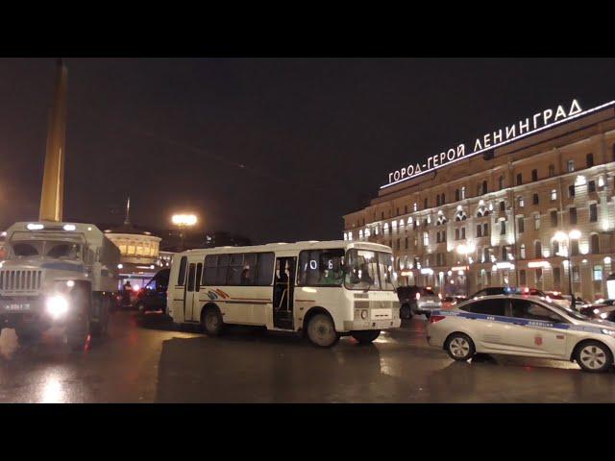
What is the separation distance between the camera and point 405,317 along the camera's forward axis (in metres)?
27.9

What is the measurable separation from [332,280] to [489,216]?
197ft

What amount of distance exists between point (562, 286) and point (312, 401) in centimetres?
5662

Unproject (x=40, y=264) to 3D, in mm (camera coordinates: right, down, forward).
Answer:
(-7102, 909, 14203)

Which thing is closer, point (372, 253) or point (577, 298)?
point (372, 253)

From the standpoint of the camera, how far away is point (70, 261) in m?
15.0

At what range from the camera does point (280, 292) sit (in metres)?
14.9

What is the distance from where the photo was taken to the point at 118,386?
27.9 ft

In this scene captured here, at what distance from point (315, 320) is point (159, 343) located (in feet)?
14.7

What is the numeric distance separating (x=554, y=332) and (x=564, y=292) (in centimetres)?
5159

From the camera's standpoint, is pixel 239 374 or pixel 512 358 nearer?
pixel 239 374

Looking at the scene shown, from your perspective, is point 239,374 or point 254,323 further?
point 254,323

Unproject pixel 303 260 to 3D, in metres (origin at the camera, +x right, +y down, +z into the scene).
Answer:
(-0.12, 0.83, 14.62)

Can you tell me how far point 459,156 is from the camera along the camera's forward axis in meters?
74.8

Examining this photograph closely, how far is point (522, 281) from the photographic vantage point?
63.2m

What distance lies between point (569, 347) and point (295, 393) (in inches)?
242

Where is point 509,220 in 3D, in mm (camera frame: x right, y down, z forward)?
(24798, -1237, 65375)

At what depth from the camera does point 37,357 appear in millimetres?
11805

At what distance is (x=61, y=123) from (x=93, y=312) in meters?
26.6

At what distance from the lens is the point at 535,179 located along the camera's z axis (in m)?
62.8

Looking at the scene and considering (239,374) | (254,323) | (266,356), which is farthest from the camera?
(254,323)

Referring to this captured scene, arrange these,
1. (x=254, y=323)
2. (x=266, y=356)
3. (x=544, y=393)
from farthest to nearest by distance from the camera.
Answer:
(x=254, y=323)
(x=266, y=356)
(x=544, y=393)

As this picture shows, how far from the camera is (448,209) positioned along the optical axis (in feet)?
252
